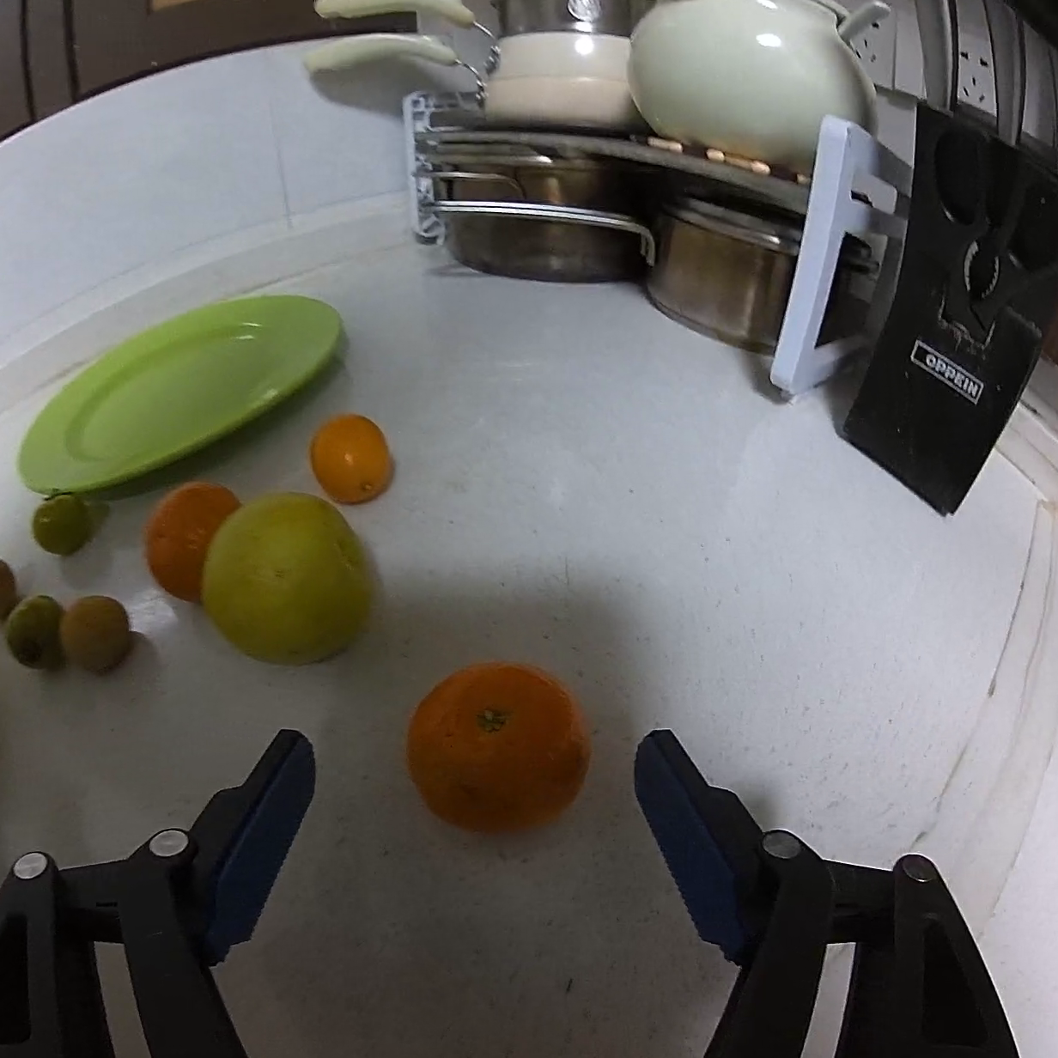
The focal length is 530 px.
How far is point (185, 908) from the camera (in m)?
0.057
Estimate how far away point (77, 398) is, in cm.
27.4
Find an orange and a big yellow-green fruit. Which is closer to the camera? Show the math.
Orange: at (498, 750), depth: about 10.6 cm
Big yellow-green fruit: at (288, 579), depth: about 12.8 cm
Depths: 10.6 < 12.8
Closer: orange
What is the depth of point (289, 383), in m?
0.235
